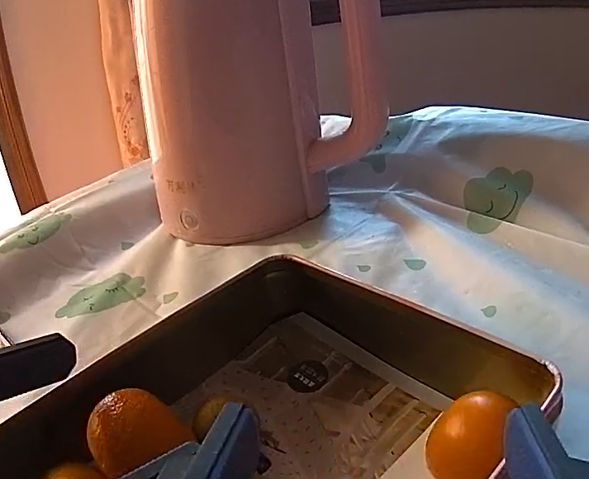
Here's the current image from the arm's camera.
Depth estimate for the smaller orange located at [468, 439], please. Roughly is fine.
Roughly 14 cm.
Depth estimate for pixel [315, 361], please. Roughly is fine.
Roughly 23 cm.
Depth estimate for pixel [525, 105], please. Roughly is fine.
Roughly 145 cm.
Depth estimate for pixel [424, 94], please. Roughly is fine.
Roughly 129 cm.
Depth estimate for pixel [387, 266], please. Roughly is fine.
Roughly 30 cm.
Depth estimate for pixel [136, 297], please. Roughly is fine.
Roughly 32 cm.
